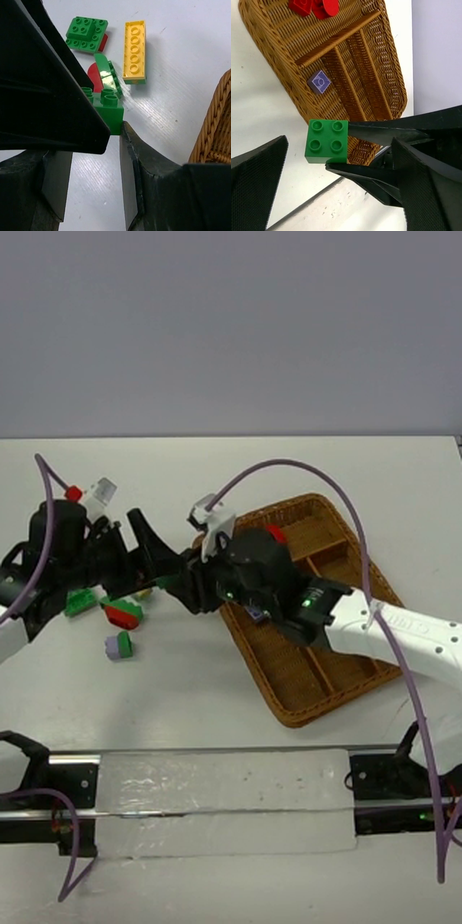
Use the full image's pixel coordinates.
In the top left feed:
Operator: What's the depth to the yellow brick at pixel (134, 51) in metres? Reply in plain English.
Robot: I'd say 0.317m.
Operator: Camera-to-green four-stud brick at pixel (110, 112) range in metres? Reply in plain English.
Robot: Somewhere near 0.134m.
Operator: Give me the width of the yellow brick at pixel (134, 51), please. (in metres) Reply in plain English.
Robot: Around 0.033m across.
